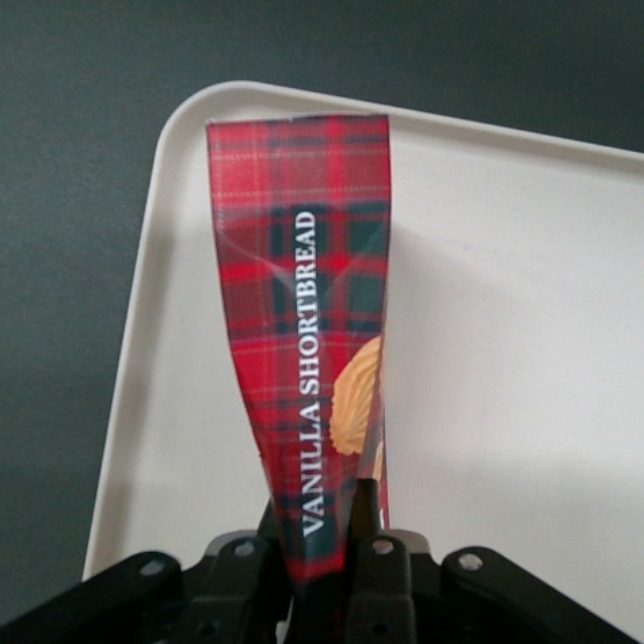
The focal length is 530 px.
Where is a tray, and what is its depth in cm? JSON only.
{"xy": [590, 326], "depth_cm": 22.9}
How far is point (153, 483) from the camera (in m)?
0.214
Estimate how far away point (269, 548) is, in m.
0.117
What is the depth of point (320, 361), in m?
0.105
